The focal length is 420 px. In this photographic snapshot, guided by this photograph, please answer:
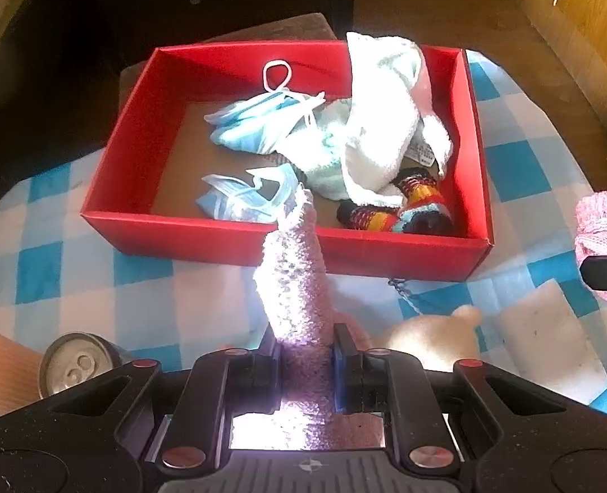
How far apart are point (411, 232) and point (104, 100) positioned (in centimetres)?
74.7

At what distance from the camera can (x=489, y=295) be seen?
11.50 inches

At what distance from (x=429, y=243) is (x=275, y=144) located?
160 millimetres

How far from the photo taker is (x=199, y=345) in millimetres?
296

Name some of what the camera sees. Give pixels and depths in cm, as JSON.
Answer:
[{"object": "stuffed toy", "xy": [429, 335], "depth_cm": 22.8}, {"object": "white sponge", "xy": [553, 341], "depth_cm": 25.3}, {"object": "red box", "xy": [126, 150], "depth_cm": 31.4}, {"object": "drink can", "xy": [78, 366], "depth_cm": 20.1}, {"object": "white towel", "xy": [384, 122], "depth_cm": 31.7}, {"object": "checked cloth", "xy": [48, 268], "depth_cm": 32.9}]

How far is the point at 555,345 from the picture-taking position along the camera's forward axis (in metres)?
0.252

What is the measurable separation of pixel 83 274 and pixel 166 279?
81 millimetres

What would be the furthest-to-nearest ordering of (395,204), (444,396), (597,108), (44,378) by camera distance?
(597,108) > (395,204) > (44,378) > (444,396)

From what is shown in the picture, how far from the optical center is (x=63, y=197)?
14.22 inches

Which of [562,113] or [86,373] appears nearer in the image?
[86,373]

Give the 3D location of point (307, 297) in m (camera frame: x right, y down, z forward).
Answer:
(0.001, 0.015, 0.125)

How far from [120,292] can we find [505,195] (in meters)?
0.327

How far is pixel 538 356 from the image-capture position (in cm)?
25.1

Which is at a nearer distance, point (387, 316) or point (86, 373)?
point (86, 373)

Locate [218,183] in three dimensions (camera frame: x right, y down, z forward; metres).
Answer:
(-0.068, -0.050, 0.329)

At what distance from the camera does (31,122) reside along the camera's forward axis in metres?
0.516

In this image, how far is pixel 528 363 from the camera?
0.826ft

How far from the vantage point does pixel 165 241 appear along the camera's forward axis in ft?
0.964
